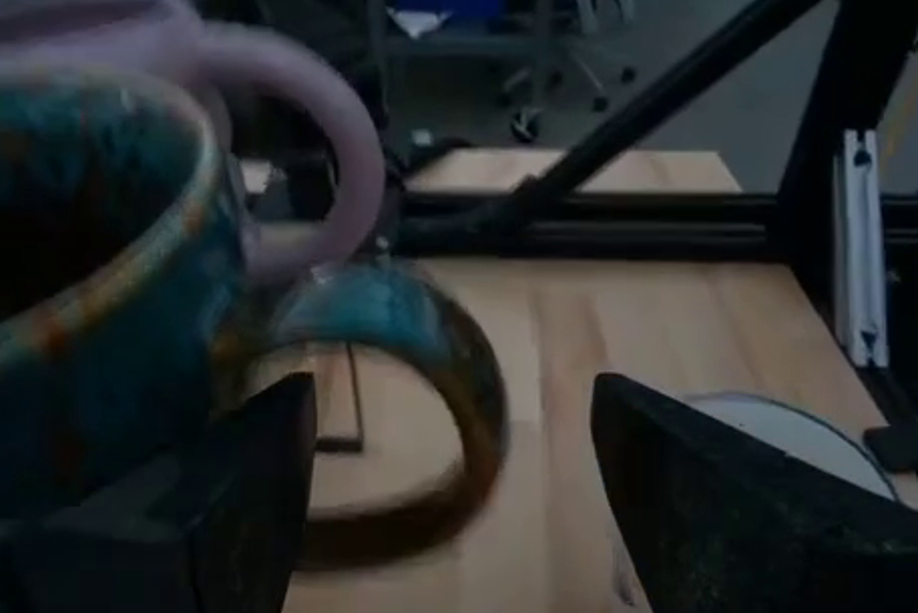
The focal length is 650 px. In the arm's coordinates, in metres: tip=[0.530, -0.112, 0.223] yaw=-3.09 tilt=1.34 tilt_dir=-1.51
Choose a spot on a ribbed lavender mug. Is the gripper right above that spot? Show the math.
Ribbed lavender mug: at (189, 47)
Going straight down, the gripper lands: below the picture
Error right in the picture ≈ -0.070 m
Error up in the picture ≈ 0.110 m
Picture right, in the arm's axes = (cos(yaw), sin(yaw)) = (cos(-3.09), sin(-3.09)) = (-0.999, -0.052)
Picture up, in the arm's axes = (-sin(yaw), cos(yaw)) = (0.052, -0.999)
Move = error right × picture right + error up × picture up = -0.070 × (-0.999, -0.052) + 0.110 × (0.052, -0.999) = (0.076, -0.106) m
New position = tip + move = (0.530, -0.112) + (0.076, -0.106) = (0.606, -0.218) m
Length of the move = √(0.076² + (-0.106)²) = 0.130 m
Lined up (within 0.02 m)? 0.130 ≥ 0.02, so no
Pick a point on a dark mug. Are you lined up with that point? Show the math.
Dark mug: at (69, 189)
Going straight down, the gripper lands: below the picture
Error right in the picture ≈ -0.076 m
Error up in the picture ≈ 0.037 m
Picture right, in the arm's axes = (cos(yaw), sin(yaw)) = (cos(-3.09), sin(-3.09)) = (-0.999, -0.052)
Picture up, in the arm's axes = (-sin(yaw), cos(yaw)) = (0.052, -0.999)
Move = error right × picture right + error up × picture up = -0.076 × (-0.999, -0.052) + 0.037 × (0.052, -0.999) = (0.078, -0.033) m
New position = tip + move = (0.530, -0.112) + (0.078, -0.033) = (0.608, -0.145) m
Length of the move = √(0.078² + (-0.033)²) = 0.085 m
Lined up (within 0.02 m)? 0.085 ≥ 0.02, so no
